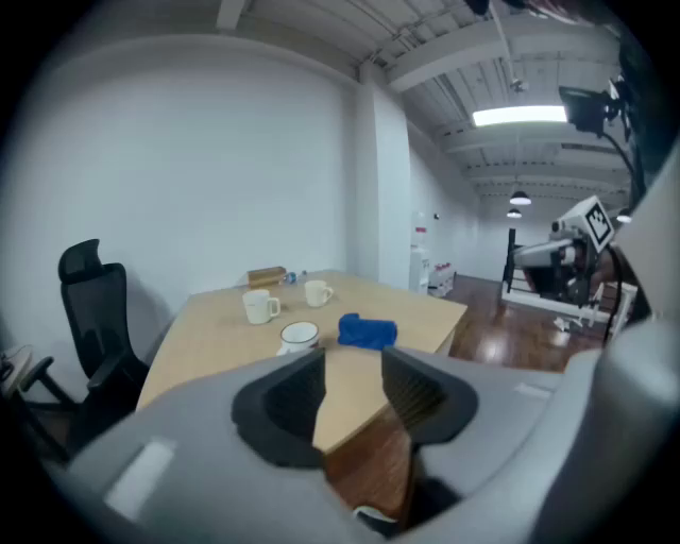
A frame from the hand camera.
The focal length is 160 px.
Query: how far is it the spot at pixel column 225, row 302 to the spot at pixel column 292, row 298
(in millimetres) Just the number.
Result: 284
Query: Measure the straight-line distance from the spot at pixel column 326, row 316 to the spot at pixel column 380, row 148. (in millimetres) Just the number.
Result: 1344
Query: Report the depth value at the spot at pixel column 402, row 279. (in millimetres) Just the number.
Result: 1557
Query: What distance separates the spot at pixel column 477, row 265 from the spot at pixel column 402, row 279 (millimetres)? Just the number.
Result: 4203
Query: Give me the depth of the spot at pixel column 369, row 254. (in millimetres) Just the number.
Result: 1349
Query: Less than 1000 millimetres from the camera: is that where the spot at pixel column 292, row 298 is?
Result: yes
